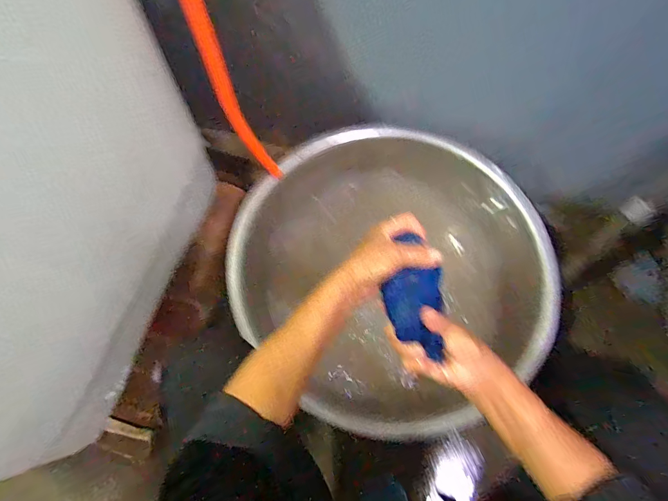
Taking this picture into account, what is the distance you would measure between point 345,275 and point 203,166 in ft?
1.805

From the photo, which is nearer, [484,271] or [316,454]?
[316,454]

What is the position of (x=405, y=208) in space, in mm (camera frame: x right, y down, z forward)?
(179, -106, 913)

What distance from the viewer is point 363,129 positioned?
0.861m

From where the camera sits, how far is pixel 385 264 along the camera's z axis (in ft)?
1.360

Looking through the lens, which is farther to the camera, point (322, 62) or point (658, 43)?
point (322, 62)

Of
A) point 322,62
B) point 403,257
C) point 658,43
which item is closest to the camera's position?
point 403,257

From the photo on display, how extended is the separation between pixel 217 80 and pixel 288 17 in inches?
10.41

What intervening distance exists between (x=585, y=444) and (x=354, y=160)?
685 millimetres

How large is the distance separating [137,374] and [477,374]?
0.702m

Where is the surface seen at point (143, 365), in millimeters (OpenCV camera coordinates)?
(-414, 249, 785)

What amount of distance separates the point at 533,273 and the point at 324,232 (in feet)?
1.608

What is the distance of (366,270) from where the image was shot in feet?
1.352

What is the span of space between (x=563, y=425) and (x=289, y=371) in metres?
0.289

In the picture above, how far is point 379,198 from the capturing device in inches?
35.63

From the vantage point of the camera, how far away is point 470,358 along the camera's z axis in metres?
0.406

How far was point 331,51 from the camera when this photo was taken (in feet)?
2.566

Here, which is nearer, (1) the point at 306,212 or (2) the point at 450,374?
(2) the point at 450,374

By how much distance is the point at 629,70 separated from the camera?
63.8 cm

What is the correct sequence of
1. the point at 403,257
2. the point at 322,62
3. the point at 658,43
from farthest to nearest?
the point at 322,62, the point at 658,43, the point at 403,257

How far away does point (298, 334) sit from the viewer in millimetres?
373

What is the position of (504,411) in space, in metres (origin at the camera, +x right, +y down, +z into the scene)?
(0.185, 0.174, 0.393)

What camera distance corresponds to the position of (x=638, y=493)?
0.329m
